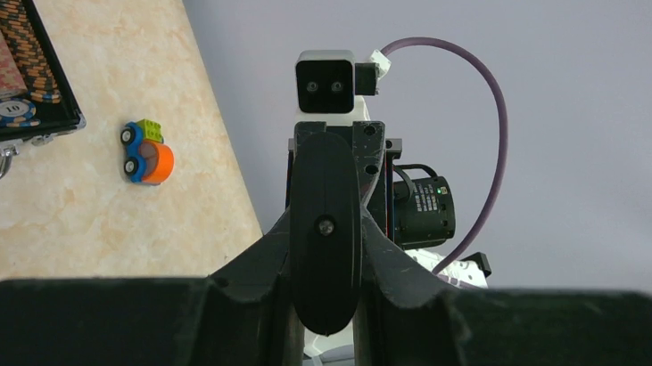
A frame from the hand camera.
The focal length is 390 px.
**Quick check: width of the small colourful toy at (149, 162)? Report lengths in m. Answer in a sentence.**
A gripper closing on the small colourful toy at (149, 162) needs an opening of about 0.063 m.

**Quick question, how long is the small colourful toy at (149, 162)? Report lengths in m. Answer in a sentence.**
The maximum extent of the small colourful toy at (149, 162) is roughly 0.101 m.

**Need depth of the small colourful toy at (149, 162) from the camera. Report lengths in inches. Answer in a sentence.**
The distance from the camera to the small colourful toy at (149, 162) is 22.2 in.

